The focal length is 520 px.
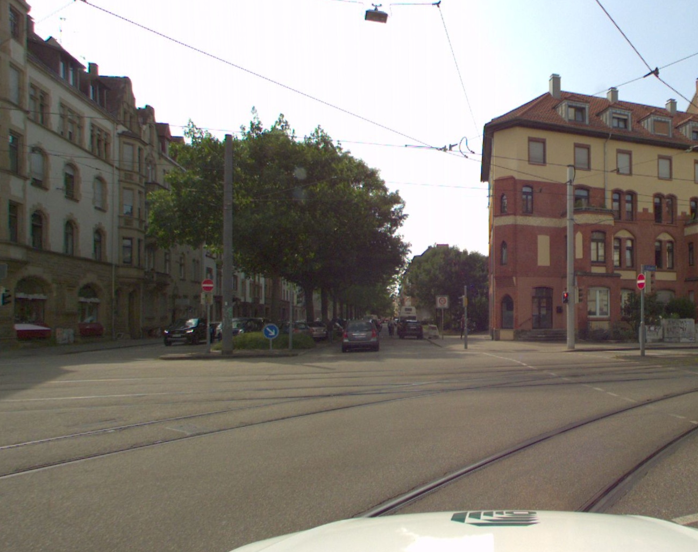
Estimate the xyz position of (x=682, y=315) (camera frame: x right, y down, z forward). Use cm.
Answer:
(2316, 256, 3188)

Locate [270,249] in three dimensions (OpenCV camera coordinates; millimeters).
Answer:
(-4034, -1426, 32511)

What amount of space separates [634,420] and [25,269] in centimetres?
3469

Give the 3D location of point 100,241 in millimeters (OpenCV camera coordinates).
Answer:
(-16283, -2197, 42306)

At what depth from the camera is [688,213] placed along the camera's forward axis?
1366 inches

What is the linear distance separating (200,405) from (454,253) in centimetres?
4805

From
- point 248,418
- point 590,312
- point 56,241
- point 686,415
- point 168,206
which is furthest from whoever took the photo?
point 56,241

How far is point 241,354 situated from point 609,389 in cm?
1763

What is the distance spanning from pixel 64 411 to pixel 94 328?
3304 cm

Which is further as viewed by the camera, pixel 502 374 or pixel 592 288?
pixel 592 288

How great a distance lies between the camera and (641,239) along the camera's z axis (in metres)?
34.1

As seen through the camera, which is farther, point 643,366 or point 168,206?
point 168,206

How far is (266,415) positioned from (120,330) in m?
38.6

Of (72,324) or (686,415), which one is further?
(72,324)

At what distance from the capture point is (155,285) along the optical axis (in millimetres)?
48352

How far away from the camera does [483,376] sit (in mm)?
12991

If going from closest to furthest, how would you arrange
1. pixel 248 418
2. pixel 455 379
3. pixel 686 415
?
pixel 686 415 < pixel 248 418 < pixel 455 379

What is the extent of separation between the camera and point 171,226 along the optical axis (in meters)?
28.7

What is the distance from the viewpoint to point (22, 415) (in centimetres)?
984

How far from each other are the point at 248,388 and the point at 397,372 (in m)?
4.32

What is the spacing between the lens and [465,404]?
874 cm

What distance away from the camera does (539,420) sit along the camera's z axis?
702 cm

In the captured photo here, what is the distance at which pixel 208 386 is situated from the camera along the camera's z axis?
13.0 metres
